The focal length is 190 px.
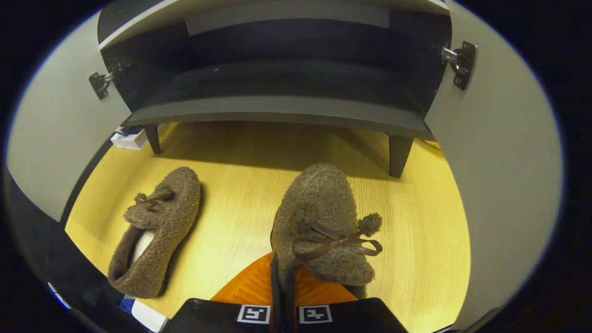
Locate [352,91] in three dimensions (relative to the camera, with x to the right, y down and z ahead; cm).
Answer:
(8.3, -12.2, 23.9)

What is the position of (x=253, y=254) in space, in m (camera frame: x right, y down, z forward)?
(-0.053, 0.128, 0.209)

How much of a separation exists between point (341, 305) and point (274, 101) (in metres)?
0.24

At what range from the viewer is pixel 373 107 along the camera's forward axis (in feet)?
0.70

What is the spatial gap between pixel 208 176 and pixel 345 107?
25.1 cm

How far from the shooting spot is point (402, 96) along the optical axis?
9.15 inches

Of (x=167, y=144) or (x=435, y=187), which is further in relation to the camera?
(x=167, y=144)

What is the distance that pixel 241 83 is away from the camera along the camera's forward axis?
26.7cm

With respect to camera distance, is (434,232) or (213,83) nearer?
(434,232)

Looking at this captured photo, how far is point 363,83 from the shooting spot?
0.26 metres

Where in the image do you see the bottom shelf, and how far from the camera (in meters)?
(283, 109), 0.214 meters

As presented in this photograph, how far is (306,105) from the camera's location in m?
0.22

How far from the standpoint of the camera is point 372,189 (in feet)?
0.92

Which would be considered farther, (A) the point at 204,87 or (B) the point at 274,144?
(B) the point at 274,144

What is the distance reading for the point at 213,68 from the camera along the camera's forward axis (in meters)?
0.33

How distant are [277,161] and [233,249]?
17.9 centimetres

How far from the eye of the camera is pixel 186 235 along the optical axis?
0.22m

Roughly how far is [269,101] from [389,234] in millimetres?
266
